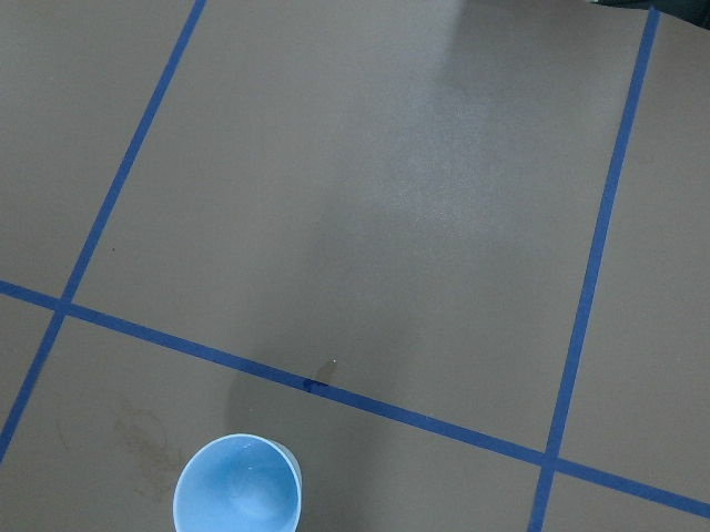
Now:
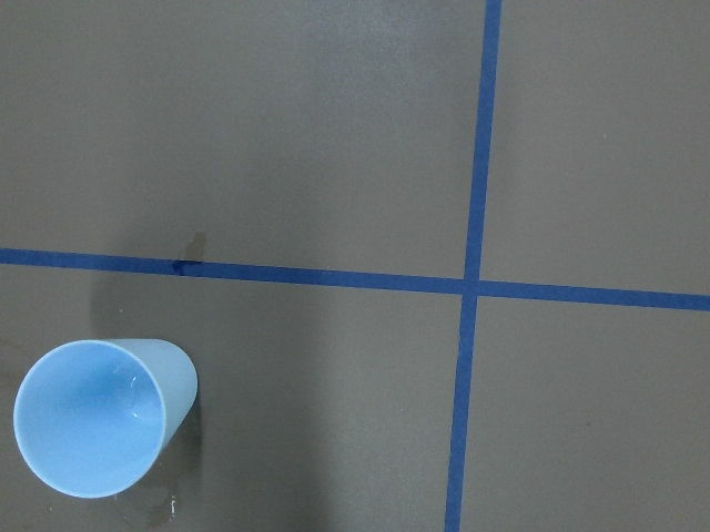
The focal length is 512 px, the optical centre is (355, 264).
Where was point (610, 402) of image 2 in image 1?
out of view
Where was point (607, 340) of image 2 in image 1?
out of view
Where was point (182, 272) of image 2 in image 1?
[310, 389]
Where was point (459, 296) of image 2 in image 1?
[538, 468]
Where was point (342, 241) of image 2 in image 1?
[447, 395]
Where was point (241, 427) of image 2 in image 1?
out of view
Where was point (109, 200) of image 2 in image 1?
[267, 317]
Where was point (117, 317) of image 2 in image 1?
[246, 415]
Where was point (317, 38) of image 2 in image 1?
[459, 231]
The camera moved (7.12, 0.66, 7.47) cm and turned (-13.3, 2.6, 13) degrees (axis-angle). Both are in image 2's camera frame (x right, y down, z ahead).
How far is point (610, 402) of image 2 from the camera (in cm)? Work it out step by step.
In image 1: out of view, so can't triangulate
Estimated depth ≈ 33.0 cm
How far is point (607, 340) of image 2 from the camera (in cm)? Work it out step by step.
In image 1: out of view, so can't triangulate
Estimated depth ≈ 32.8 cm
